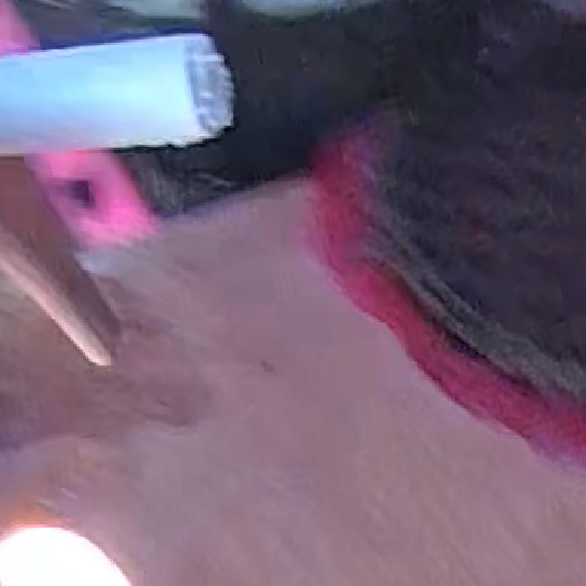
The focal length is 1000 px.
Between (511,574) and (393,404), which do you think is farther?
(393,404)

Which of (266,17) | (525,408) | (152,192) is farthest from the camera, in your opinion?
(152,192)

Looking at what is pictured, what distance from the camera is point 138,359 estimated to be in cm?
61.1

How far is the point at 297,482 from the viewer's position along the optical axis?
54.8 cm

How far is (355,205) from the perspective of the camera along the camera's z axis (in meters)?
0.682

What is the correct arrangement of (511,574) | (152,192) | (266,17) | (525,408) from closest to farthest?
(511,574) → (525,408) → (266,17) → (152,192)

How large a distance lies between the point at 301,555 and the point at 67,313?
17.8cm

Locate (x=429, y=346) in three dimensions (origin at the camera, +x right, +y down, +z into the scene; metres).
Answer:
(0.080, 0.031, 0.585)

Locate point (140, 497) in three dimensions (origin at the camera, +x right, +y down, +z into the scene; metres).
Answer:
(-0.083, 0.112, 0.553)

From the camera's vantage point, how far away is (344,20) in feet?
2.320

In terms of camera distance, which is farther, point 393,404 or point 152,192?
point 152,192

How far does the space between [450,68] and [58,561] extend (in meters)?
0.467

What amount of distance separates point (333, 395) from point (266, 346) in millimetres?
54

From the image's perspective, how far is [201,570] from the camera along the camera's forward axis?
0.520 metres

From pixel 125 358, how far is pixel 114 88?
0.966ft

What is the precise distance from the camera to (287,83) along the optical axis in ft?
2.522

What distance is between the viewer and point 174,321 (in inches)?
25.01

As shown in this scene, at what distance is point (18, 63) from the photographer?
0.352m

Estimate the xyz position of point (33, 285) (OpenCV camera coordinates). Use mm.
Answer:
(-104, -2, 425)

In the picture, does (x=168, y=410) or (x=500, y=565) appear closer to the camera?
(x=500, y=565)

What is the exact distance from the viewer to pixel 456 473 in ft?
1.795

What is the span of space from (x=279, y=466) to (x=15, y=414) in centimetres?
15.9

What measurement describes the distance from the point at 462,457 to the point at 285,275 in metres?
0.174
